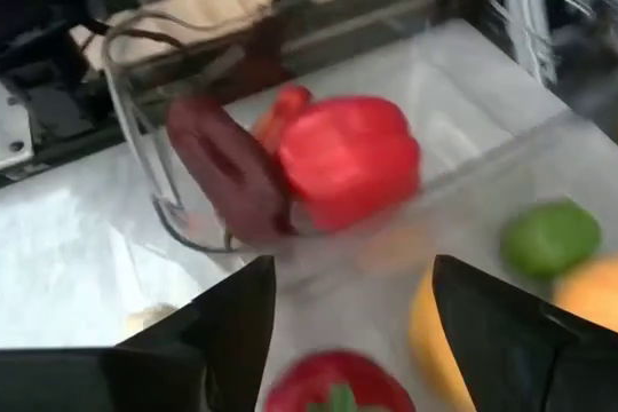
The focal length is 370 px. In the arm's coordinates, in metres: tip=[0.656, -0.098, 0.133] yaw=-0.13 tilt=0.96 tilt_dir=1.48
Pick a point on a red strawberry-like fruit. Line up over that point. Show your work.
Red strawberry-like fruit: pixel (334, 385)
Going straight down, the gripper lands at: (351, 365)
Gap right in the picture: about -0.007 m
Gap up in the picture: about -0.020 m
Picture right, in the arm's axes = (cos(yaw), sin(yaw)) = (cos(-0.13), sin(-0.13)) = (0.992, -0.130)
Picture up, in the arm's axes = (-sin(yaw), cos(yaw)) = (0.130, 0.992)
Move = gap right * picture right + gap up * picture up = -0.007 * (0.992, -0.130) + (-0.020) * (0.130, 0.992) = (-0.010, -0.019) m
New position = tip + move = (0.656, -0.098) + (-0.010, -0.019) = (0.646, -0.117) m
Length of the move = sqrt((-0.010)^2 + (-0.019)^2) = 0.021 m
Already lined up (within 0.02 m)? 0.021 >= 0.02, so no
